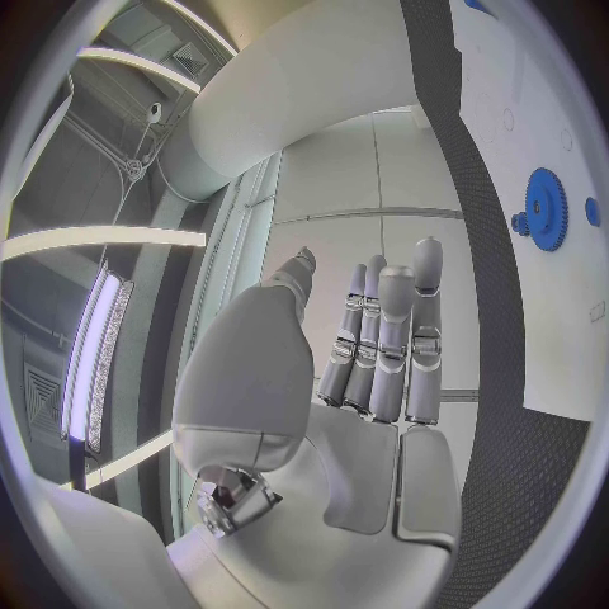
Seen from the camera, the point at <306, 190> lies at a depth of 1334 millimeters.
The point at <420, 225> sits 891 millimeters from the camera.
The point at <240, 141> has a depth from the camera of 1074 millimeters.
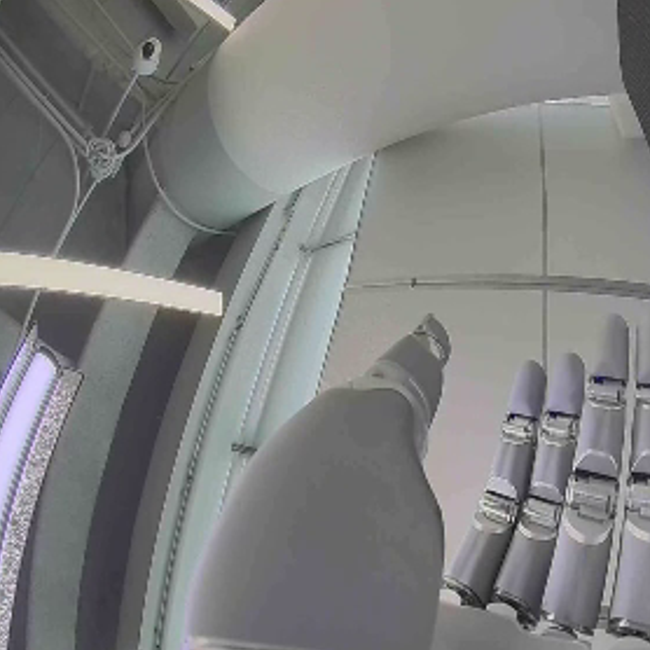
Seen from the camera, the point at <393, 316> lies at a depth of 1335 millimeters.
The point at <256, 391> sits 2169 millimeters from the camera.
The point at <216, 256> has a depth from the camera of 2235 millimeters.
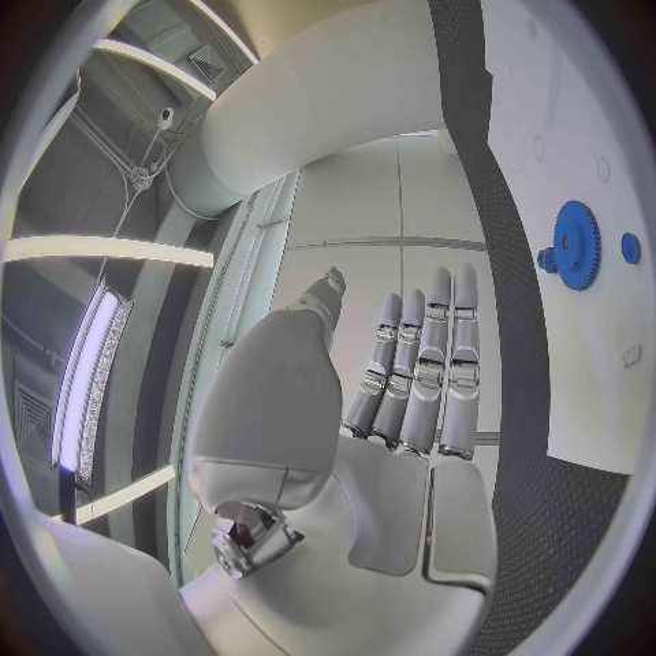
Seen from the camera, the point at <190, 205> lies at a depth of 1425 millimeters.
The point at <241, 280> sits 2021 millimeters from the camera.
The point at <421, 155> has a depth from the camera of 1086 millimeters.
